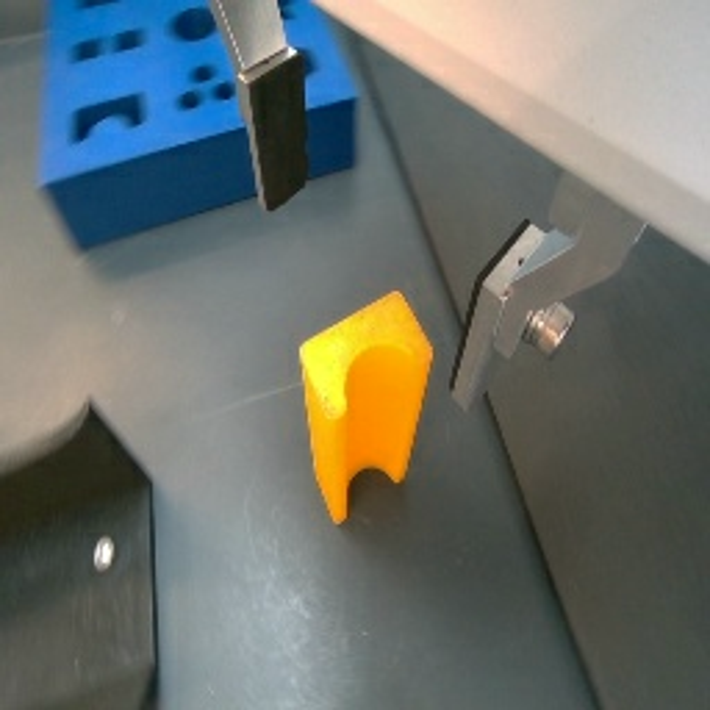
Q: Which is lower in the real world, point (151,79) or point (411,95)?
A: point (411,95)
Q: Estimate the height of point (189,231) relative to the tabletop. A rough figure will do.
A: 0 inches
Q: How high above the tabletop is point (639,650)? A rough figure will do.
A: 1 inch
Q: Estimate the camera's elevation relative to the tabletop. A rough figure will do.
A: 10 inches
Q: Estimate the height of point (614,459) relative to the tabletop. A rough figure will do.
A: 2 inches
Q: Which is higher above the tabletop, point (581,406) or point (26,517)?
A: point (581,406)
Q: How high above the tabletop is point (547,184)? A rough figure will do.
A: 3 inches
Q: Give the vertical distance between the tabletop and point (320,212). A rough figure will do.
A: 0 inches
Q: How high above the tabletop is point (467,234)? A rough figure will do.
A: 1 inch
